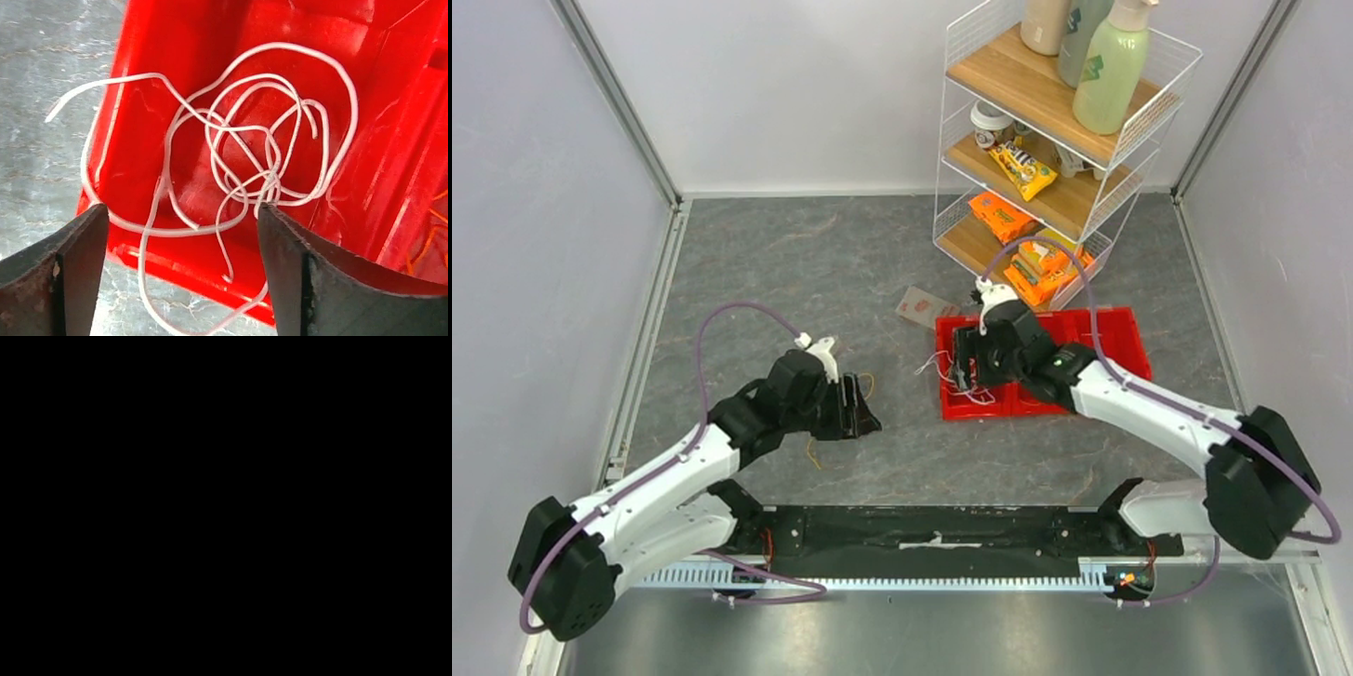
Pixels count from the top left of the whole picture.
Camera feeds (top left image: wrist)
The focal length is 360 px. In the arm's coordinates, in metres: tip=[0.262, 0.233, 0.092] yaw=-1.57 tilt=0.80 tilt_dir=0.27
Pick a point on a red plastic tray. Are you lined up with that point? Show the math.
Red plastic tray: pixel (198, 29)
Spot straight below the gripper: (214, 184)
Offset right in the image ≈ -0.006 m
Offset up in the image ≈ 0.088 m
Image right, in the arm's axes = (cos(yaw), sin(yaw)) = (cos(-1.57), sin(-1.57)) = (0.001, -1.000)
Image up, in the arm's axes = (-sin(yaw), cos(yaw)) = (1.000, 0.001)
Move = offset right · image right + offset up · image up = -0.006 · (0.001, -1.000) + 0.088 · (1.000, 0.001) = (0.088, 0.006) m
Target = tip + move = (0.262, 0.233) + (0.088, 0.006) = (0.350, 0.239) m
Distance to move = √(0.088² + 0.006²) = 0.088 m
Lined up (within 0.02 m)? 0.088 ≥ 0.02, so no
